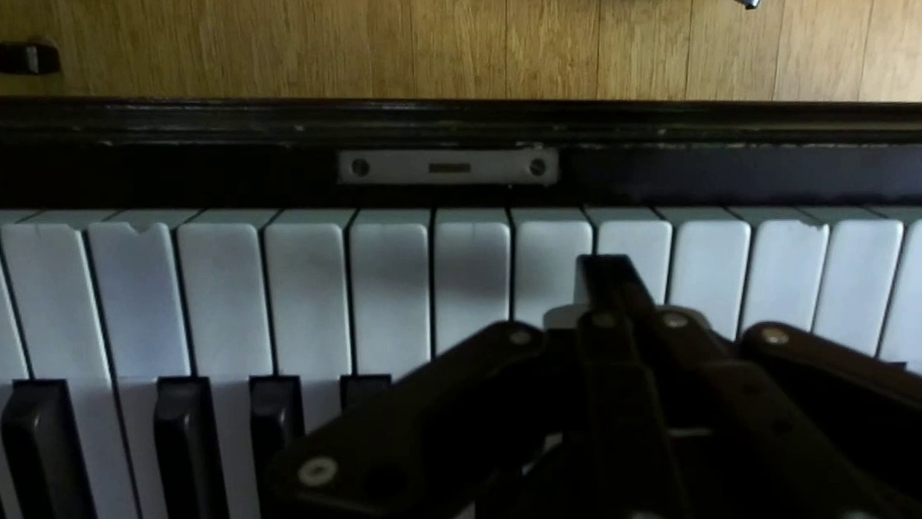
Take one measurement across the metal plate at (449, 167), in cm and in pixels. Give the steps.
Physical size ≈ 6.8 cm
Opposite edges: (338, 166), (558, 166)
Size in pixels = 558 - 338 = 220 px
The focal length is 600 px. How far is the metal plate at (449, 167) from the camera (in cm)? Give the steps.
Distance = focal length · physical size / size in pixels = 600 · 6.8 / 220 = 18.5 cm
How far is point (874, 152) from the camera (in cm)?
19.3
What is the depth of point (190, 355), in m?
0.178
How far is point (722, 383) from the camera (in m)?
0.098
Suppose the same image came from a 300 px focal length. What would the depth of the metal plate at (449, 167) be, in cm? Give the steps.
Distance = focal length · physical size / size in pixels = 300 · 6.8 / 220 = 9.3 cm
